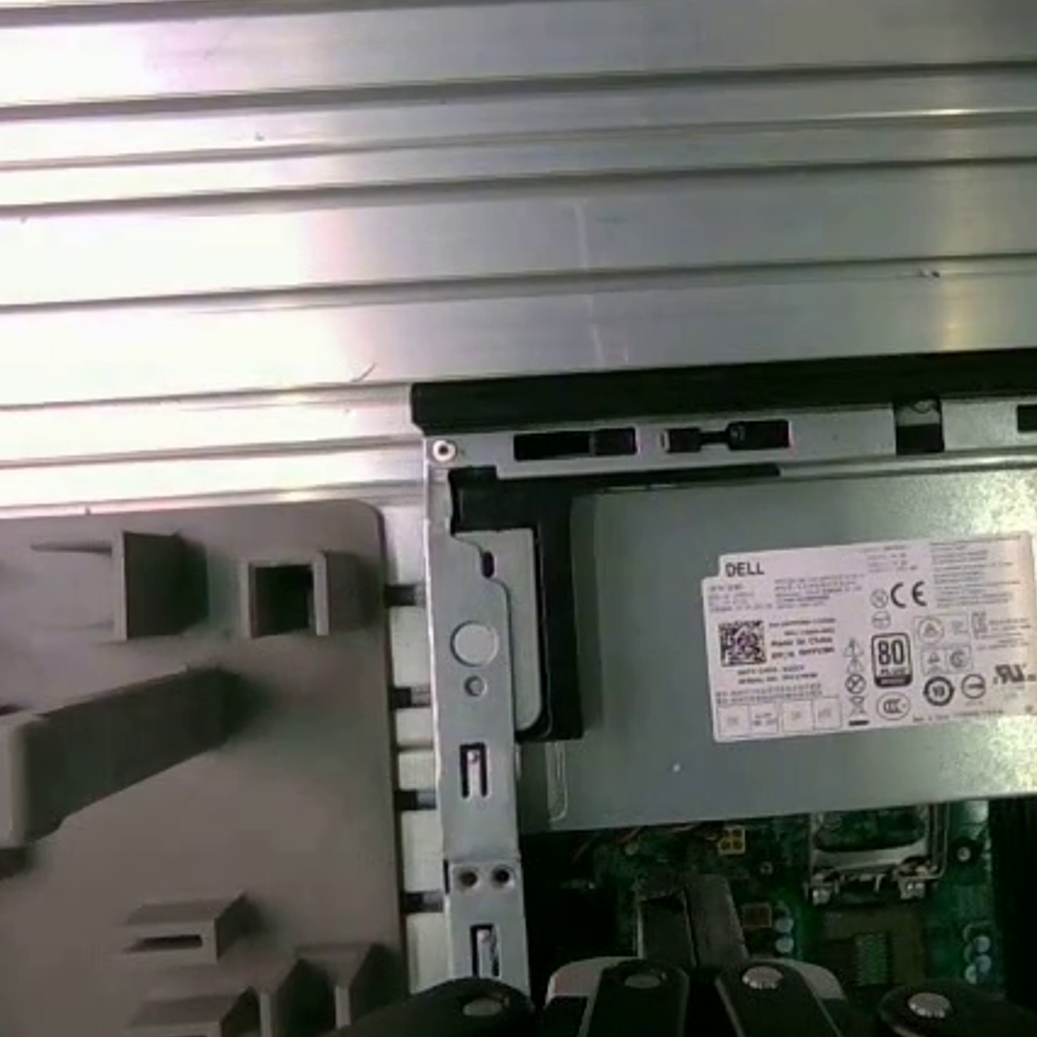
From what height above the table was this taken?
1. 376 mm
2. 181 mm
1. 376 mm

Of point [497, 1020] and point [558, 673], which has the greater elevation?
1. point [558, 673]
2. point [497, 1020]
2. point [497, 1020]

